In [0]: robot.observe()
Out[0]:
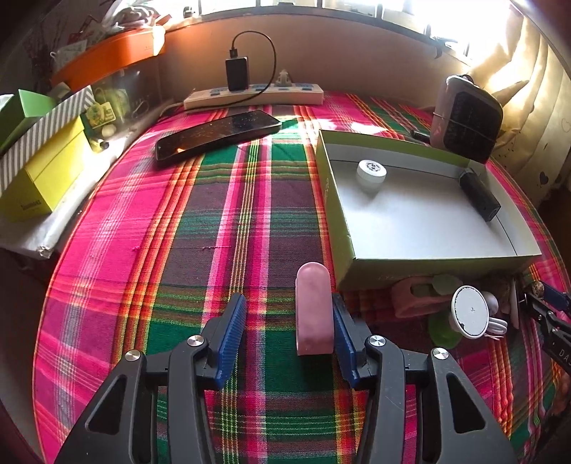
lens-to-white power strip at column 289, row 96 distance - 32.0 cm.
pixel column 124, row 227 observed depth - 16.1 cm.
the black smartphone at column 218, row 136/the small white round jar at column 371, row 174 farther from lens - The black smartphone.
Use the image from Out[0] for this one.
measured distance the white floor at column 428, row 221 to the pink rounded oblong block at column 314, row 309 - 14.0 cm.
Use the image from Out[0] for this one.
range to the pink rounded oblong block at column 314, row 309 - 10.4 cm.
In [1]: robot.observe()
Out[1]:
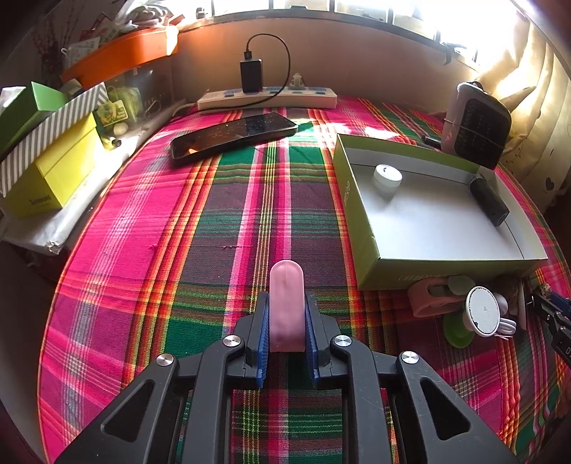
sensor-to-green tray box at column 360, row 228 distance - 12.8 cm.
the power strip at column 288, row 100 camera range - 32.5 cm.
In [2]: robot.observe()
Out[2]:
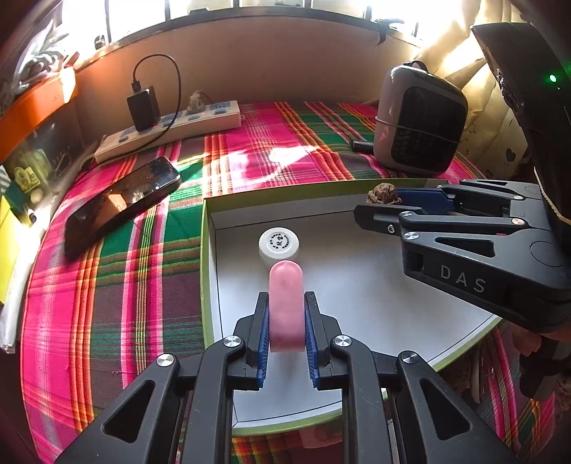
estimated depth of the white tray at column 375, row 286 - 14.8 cm.
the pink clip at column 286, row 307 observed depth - 10.4 cm.
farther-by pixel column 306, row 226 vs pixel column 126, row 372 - 7.5 cm.
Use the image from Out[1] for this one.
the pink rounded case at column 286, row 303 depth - 10.3 cm.
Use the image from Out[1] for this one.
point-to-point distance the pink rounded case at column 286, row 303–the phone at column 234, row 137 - 21.0 cm.
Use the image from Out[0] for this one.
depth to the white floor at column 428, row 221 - 16.7 cm.
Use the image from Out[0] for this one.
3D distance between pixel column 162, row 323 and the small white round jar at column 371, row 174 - 19.4 cm.
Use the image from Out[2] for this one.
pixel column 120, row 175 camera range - 23.1 cm.
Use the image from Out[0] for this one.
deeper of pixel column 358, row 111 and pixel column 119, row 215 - Pixel column 358, row 111.
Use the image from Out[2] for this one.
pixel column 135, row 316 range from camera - 12.7 cm.
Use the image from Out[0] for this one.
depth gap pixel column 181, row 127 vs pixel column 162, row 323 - 17.0 cm.
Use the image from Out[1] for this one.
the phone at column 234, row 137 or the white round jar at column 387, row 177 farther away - The phone.
